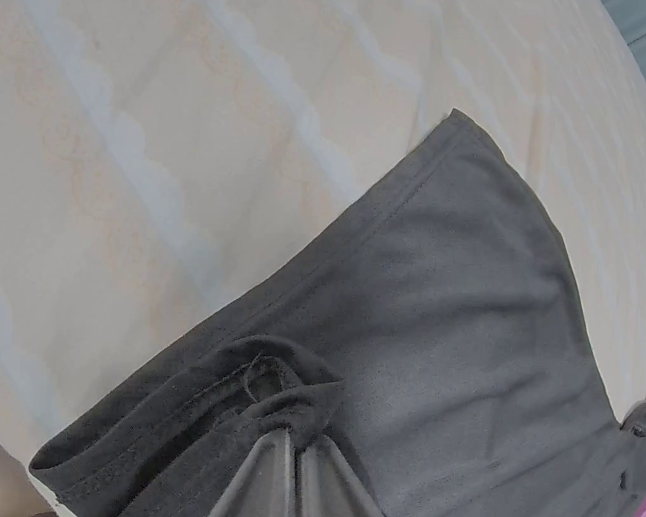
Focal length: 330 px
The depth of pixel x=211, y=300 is 12.0 centimetres.
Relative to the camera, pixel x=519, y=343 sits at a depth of 18.2 centimetres.
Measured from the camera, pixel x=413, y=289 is 15.2 centimetres away.
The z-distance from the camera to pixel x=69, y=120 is 10.3 centimetres.
